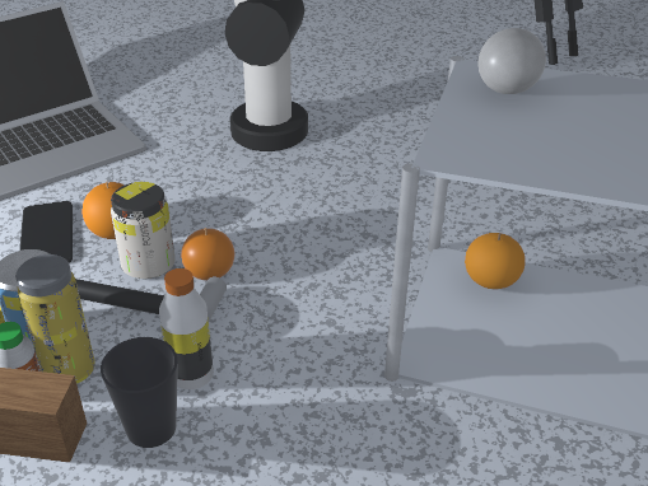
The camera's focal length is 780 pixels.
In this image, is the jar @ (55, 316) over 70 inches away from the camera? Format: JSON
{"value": false}
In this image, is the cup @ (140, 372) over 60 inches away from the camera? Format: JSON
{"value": false}
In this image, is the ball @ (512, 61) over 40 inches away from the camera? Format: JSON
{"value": false}
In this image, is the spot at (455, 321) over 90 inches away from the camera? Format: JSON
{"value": false}
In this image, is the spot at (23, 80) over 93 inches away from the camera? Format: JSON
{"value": false}
